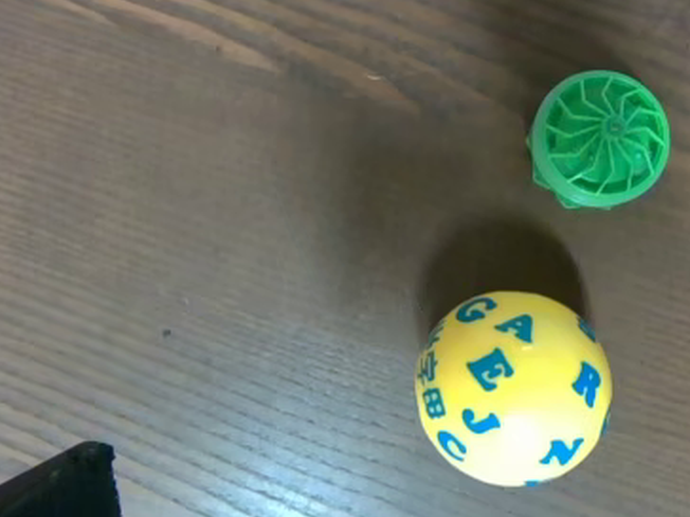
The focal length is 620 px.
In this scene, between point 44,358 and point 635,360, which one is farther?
point 44,358

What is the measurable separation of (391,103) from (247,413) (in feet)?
0.457

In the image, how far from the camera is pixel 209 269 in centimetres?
25.6

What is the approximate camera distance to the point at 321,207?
0.254 meters

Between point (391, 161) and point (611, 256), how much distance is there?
0.098 metres

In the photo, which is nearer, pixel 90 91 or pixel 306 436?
pixel 306 436

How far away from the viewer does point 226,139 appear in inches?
10.25

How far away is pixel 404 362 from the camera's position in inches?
9.67

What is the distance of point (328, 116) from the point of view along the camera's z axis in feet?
0.845

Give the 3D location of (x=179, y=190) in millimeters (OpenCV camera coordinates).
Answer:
(-67, -28, 260)

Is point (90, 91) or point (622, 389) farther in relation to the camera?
point (90, 91)

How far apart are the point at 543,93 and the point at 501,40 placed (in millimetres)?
29

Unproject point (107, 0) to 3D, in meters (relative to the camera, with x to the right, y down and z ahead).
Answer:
(-0.100, -0.110, 0.271)

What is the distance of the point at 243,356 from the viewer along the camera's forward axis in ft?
0.824

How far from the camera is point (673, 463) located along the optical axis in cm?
23.2

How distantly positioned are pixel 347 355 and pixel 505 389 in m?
0.082

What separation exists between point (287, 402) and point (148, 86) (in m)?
0.143

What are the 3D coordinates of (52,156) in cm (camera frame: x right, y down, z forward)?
(-12.0, -4.2, 26.6)

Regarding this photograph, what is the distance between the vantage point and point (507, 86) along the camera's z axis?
0.828 feet

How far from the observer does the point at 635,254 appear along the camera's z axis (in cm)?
24.1
